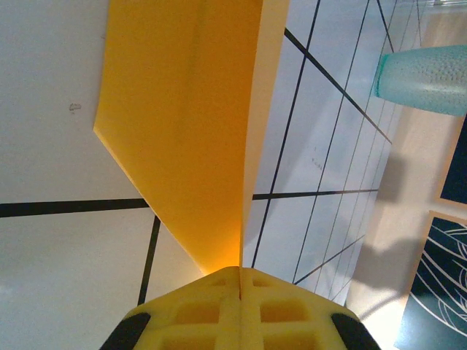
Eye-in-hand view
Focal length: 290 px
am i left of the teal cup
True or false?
True
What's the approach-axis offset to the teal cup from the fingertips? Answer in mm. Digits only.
265
